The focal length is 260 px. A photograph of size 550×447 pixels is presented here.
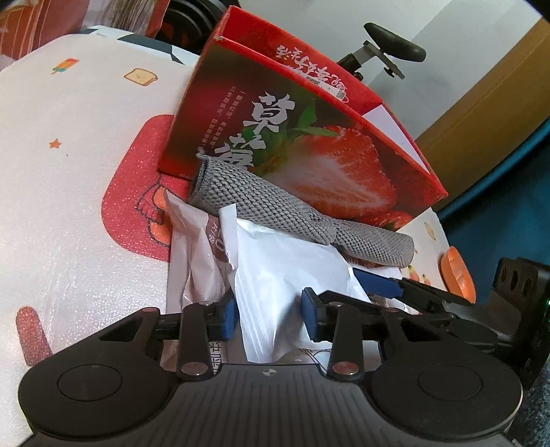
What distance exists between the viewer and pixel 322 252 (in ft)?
0.725

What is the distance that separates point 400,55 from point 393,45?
40mm

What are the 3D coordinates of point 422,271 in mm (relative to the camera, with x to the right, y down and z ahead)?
(271, 70, 394)

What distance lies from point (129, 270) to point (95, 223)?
0.043 metres

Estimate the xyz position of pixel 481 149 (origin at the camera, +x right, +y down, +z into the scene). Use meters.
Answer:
(0.706, -0.275, 0.608)

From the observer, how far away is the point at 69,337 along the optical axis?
0.348 ft

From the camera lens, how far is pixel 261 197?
0.188 m

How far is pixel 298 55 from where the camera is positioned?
1.011 feet

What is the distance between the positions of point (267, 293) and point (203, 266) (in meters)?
0.037

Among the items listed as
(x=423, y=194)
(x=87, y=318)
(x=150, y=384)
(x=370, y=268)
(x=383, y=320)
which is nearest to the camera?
(x=150, y=384)

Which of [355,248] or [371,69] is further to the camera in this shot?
[371,69]

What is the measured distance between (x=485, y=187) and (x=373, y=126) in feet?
2.924

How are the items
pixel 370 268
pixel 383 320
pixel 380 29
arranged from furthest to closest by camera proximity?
pixel 380 29 → pixel 370 268 → pixel 383 320

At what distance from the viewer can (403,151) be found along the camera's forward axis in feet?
0.671

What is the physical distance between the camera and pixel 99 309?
12.7 cm

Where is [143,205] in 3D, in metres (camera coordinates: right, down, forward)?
(-0.098, -0.020, 0.181)

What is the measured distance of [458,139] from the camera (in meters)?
0.597

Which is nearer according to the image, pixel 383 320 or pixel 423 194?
pixel 383 320

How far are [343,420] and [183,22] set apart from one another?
0.953 metres

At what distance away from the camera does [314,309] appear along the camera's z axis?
0.111 metres

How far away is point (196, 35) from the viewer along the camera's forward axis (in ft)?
2.082

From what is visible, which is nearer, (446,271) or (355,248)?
(355,248)

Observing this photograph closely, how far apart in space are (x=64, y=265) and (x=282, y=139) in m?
0.180
